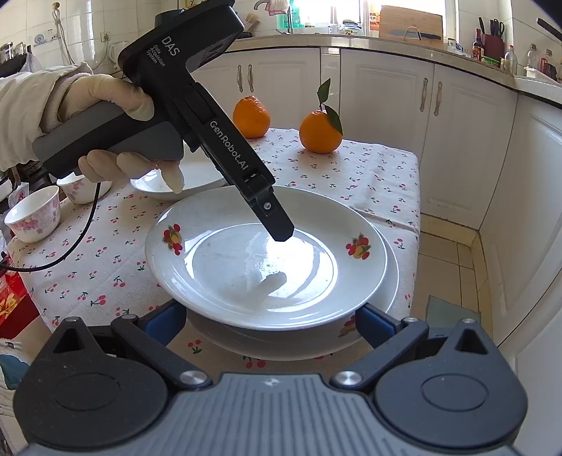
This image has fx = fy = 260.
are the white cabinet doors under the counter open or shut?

The cabinet doors under the counter are shut.

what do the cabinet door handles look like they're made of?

They look like metal.

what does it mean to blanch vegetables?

Boil briefly, then cool in ice water

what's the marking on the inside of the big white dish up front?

It has small red flower designs with green leaves near the rim.

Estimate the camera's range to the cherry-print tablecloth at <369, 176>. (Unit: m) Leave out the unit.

0.396

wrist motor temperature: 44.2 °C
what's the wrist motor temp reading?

44.2 °C

